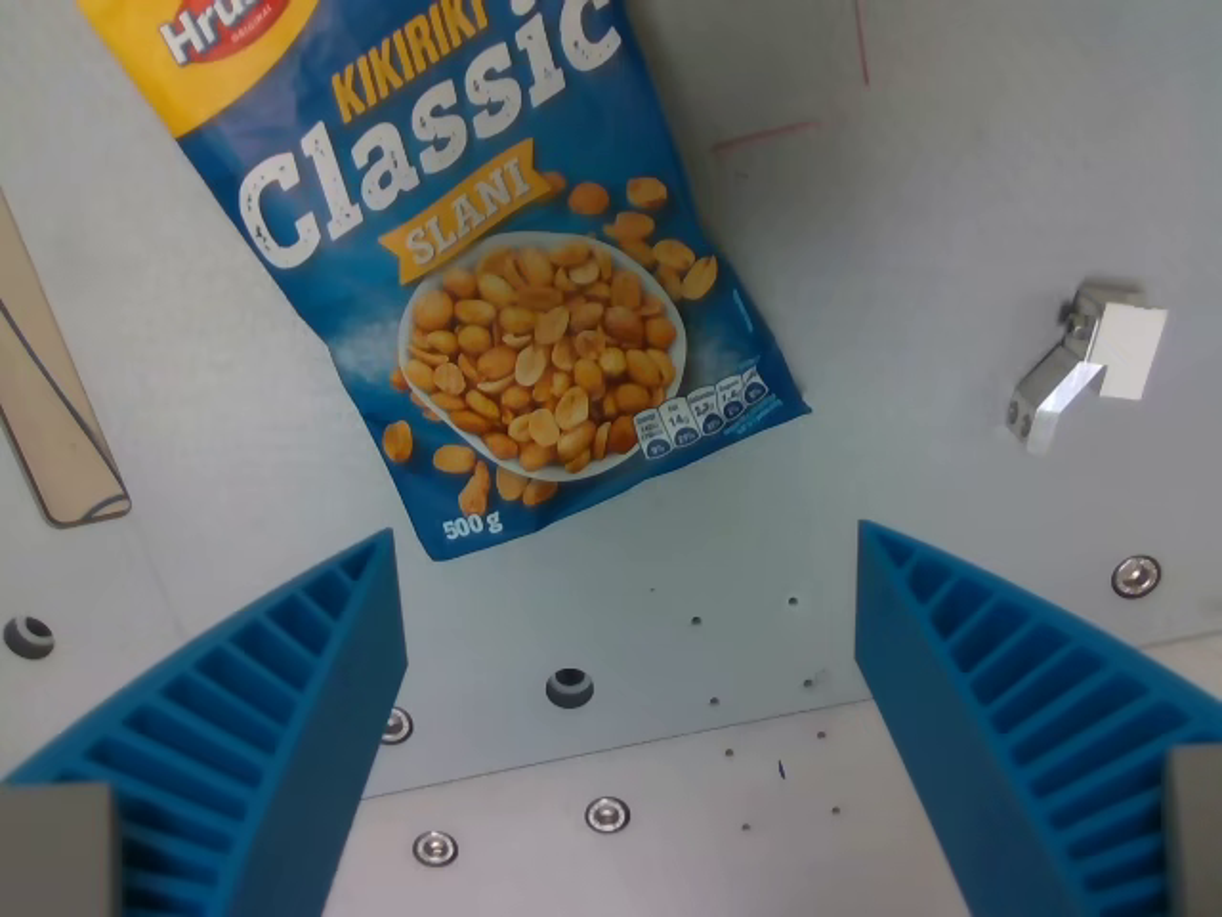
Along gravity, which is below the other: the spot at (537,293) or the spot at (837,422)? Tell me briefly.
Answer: The spot at (837,422) is lower.
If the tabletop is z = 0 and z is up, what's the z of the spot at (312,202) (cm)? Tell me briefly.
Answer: It's 3.2 cm up.
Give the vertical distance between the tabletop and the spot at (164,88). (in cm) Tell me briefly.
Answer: It's 3.1 cm up.
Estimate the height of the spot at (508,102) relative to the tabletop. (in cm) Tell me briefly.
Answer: It's 3.9 cm up.
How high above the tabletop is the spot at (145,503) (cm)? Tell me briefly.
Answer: It's 0.0 cm up.
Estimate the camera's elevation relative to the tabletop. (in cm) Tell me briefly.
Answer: It's 37.2 cm up.
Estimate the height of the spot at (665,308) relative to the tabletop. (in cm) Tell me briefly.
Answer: It's 3.2 cm up.
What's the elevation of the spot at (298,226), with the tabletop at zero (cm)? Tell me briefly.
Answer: Its height is 3.1 cm.
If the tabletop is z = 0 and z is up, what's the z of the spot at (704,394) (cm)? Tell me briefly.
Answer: It's 2.6 cm up.
